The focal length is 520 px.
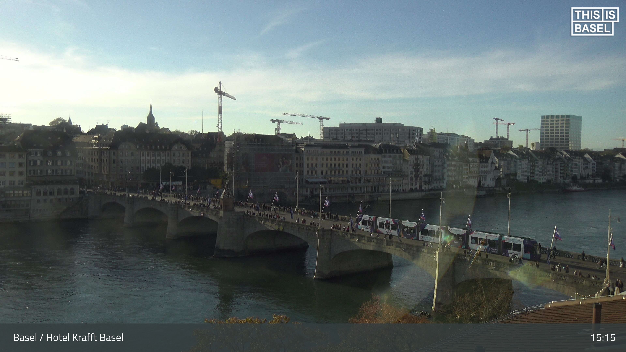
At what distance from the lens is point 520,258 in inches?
1121

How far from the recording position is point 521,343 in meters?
12.0

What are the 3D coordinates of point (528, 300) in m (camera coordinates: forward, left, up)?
(30.59, -12.66, -7.33)

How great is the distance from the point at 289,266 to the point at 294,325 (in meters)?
19.5

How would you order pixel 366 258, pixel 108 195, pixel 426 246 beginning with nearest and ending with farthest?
pixel 426 246 → pixel 366 258 → pixel 108 195

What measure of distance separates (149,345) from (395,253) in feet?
51.5

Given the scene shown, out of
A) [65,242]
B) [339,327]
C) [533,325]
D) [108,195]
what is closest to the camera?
[533,325]

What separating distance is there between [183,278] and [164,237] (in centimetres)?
2033

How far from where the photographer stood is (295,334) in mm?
21594

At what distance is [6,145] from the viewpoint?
69.9m

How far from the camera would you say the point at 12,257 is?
4488 centimetres

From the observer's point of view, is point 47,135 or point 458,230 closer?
point 458,230

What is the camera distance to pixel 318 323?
94.9ft

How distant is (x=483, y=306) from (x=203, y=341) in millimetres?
13930

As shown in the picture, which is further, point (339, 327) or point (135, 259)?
point (135, 259)

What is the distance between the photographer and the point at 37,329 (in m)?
27.7

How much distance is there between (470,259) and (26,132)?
235 ft

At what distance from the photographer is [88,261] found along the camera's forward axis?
1742 inches

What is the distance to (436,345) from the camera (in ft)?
46.9

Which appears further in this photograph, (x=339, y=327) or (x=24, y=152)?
(x=24, y=152)

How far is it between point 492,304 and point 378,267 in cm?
1543

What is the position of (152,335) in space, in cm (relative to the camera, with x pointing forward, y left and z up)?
(2664, 821, -817)

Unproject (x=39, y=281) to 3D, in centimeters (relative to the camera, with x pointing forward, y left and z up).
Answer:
(3712, 1953, -750)
